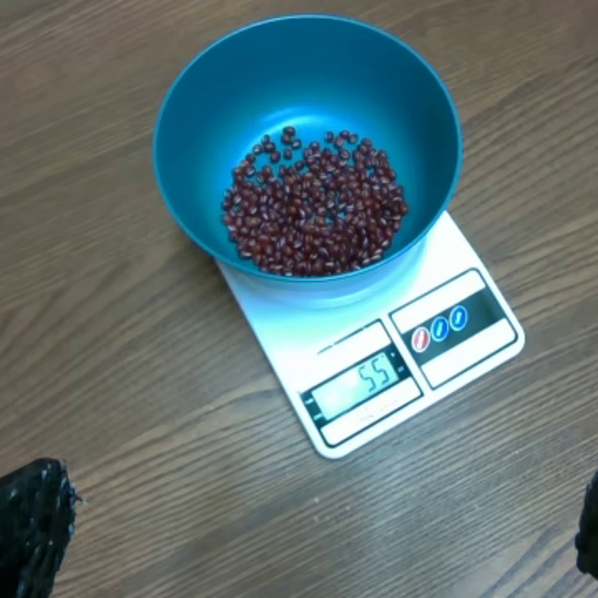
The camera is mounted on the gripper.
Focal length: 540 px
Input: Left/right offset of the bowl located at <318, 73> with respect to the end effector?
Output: Left: 0.5 in
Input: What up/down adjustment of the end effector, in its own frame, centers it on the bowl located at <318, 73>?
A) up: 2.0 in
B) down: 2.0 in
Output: A)
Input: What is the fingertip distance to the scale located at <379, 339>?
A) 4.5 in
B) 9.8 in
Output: B)
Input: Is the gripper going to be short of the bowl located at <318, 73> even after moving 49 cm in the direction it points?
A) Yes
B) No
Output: B)
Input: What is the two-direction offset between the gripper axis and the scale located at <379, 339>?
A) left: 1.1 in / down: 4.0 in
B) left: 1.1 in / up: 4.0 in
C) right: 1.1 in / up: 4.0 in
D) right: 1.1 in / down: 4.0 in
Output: D)
